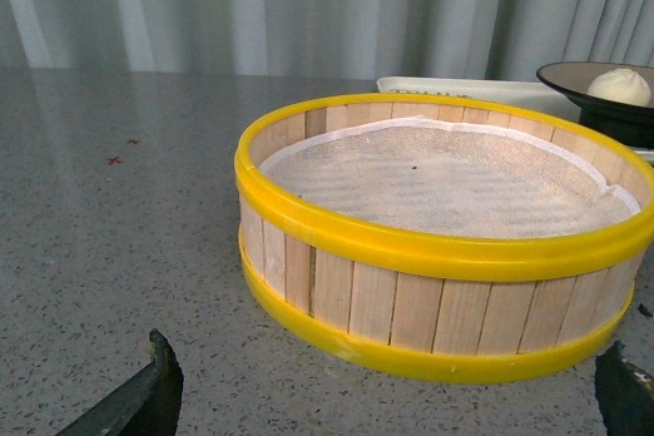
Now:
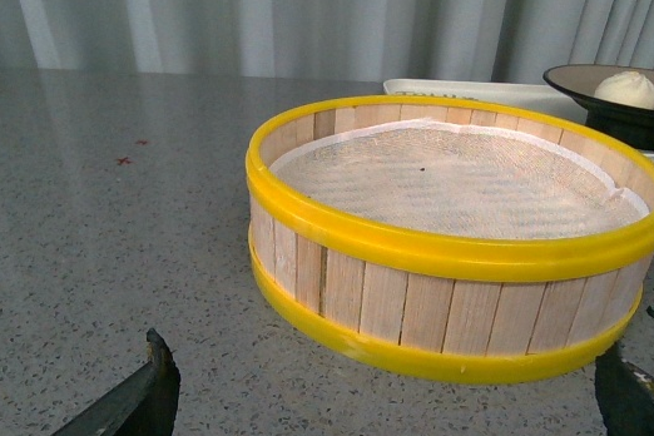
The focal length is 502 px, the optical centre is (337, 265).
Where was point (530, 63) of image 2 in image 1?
[524, 60]
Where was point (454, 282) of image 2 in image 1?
[443, 281]
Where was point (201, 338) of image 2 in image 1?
[190, 340]
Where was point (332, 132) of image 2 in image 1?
[323, 130]
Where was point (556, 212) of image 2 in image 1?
[548, 210]
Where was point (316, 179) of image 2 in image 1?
[307, 178]
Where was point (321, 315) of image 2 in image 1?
[311, 315]
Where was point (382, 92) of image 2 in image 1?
[375, 90]
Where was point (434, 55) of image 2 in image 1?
[427, 53]
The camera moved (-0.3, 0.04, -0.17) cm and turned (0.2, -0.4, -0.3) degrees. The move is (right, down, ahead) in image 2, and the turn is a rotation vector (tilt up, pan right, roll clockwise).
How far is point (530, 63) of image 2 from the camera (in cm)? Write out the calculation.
Match in image 1: (524, 60)
Lens distortion: small
Corrected for the turn = (524, 60) rotated by (-0.2, 0.4, 0.3) degrees = (529, 62)
Parallax in x = 529 - 530 = -1 px, too small to triangulate
Depth ≈ 71.1 cm
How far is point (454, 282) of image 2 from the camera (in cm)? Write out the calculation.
Match in image 1: (443, 281)
Lens distortion: small
Corrected for the turn = (443, 281) rotated by (-0.2, 0.4, 0.3) degrees = (447, 283)
Parallax in x = 447 - 454 = -7 px, too small to triangulate
Depth ≈ 18.6 cm
